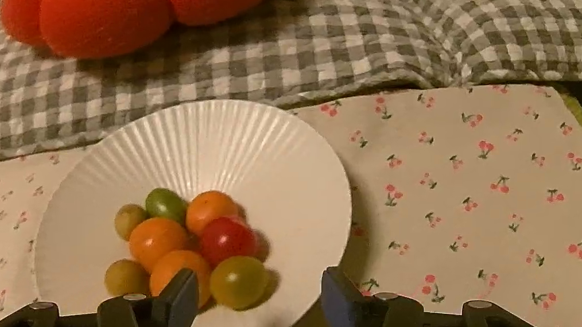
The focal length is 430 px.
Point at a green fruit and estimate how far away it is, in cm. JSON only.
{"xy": [162, 202], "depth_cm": 29.0}
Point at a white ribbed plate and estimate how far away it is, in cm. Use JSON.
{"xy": [255, 152], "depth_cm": 31.1}
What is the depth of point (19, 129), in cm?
38.6
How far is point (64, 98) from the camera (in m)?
0.384
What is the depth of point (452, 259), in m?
0.253
